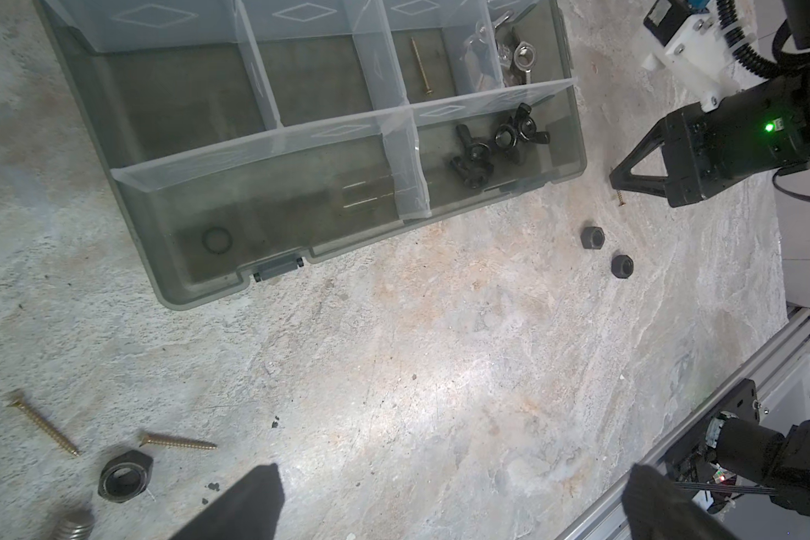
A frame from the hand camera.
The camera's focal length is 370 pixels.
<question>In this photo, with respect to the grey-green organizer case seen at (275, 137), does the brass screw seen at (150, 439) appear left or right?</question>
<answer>left</answer>
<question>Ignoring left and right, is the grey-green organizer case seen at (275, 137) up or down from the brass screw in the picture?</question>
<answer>up</answer>
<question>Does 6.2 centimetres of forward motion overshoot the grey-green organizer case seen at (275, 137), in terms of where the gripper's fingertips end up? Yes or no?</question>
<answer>no</answer>
